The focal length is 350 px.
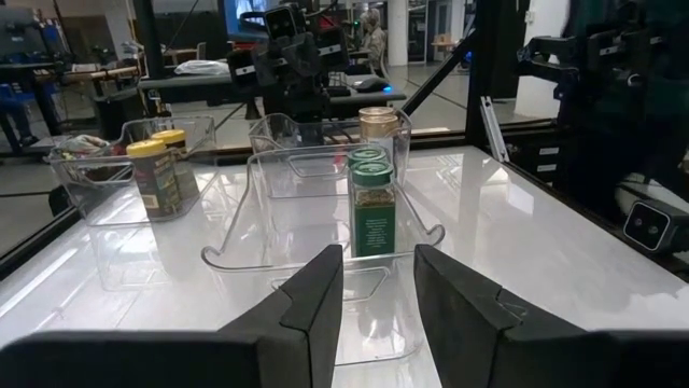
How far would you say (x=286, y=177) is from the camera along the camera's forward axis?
0.64 m

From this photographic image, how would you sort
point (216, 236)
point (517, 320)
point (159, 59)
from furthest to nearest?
1. point (159, 59)
2. point (216, 236)
3. point (517, 320)

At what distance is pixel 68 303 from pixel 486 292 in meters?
0.43

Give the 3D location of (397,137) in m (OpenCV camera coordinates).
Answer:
(0.078, -0.093, 0.543)

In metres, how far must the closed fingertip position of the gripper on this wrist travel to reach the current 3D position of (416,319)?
0.23

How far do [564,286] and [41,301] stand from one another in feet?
1.75

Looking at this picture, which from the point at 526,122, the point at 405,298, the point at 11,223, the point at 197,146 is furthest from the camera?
the point at 11,223

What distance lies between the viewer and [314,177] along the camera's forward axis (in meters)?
0.63

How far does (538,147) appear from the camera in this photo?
80.0 centimetres

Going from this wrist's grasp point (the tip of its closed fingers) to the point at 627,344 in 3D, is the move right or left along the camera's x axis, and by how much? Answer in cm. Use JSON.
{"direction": "right", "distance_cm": 1.8}

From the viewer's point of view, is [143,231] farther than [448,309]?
Yes

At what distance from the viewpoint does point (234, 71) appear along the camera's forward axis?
0.54m

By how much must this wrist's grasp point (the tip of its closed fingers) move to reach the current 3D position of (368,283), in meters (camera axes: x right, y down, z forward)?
(0.012, 0.070, 0.249)

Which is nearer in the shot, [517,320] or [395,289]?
[517,320]

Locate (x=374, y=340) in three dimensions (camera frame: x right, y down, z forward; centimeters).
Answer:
(2.2, 12.0, 29.2)

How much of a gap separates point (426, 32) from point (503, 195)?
439.8 centimetres

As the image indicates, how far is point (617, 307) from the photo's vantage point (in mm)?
311

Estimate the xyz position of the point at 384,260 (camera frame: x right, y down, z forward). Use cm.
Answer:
(4.0, 6.8, 37.8)

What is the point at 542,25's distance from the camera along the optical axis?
3.32m

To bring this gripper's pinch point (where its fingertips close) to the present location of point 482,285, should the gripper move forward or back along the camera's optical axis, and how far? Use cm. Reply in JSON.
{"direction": "back", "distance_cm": 3.4}

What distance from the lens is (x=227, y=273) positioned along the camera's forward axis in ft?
1.27

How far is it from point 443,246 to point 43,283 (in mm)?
457

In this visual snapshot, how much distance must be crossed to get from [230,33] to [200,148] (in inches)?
21.88

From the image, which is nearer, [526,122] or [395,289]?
[395,289]

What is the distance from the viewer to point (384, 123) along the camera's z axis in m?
0.52

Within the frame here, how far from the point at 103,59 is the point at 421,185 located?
509.1 centimetres

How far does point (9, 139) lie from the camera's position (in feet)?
11.76
